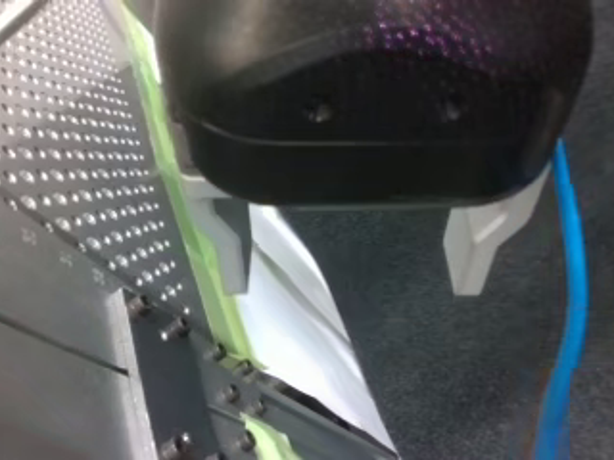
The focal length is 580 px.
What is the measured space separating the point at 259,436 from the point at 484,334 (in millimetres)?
412

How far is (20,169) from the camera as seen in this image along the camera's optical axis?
0.29 m

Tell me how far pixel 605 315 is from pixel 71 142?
526 mm

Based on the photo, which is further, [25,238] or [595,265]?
[595,265]

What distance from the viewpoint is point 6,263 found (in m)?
0.23

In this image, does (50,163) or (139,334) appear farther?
(50,163)

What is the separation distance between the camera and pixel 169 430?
0.25 meters

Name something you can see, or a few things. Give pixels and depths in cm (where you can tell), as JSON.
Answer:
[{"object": "perforated table", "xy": [39, 173], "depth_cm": 30.2}, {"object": "blue cable", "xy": [572, 317]}]

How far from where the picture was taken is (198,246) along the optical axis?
44.0 centimetres

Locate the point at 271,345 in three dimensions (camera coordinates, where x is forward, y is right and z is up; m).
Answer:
(0.446, -0.027, -0.089)

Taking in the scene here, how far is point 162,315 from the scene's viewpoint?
0.31 m

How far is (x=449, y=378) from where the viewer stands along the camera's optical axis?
64.9 cm

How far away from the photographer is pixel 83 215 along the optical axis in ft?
1.02

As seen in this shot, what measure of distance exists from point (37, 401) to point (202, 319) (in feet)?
0.54

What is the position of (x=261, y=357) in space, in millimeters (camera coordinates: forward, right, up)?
(409, -32, -90)

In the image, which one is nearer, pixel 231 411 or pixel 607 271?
pixel 231 411

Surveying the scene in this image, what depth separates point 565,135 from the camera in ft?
2.52
